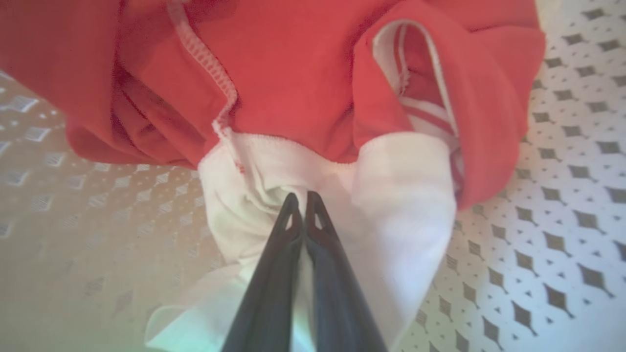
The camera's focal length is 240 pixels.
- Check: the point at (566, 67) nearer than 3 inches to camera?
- no
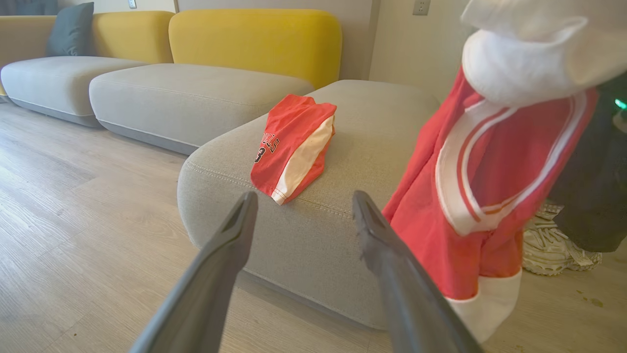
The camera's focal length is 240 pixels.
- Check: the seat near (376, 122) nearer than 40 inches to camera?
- yes
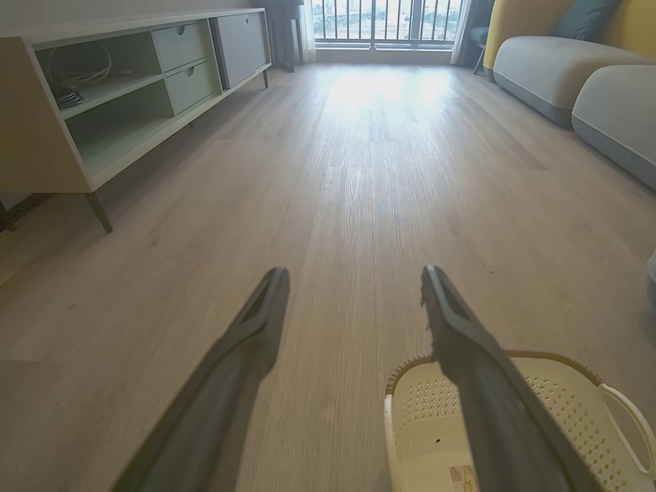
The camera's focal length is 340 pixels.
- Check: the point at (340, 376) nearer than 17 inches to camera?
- no
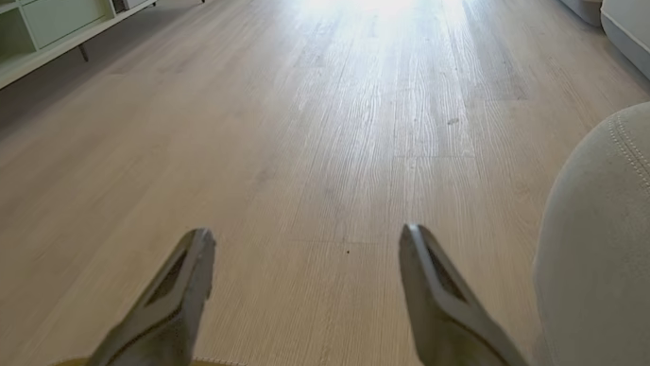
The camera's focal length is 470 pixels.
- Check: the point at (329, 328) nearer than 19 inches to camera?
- no
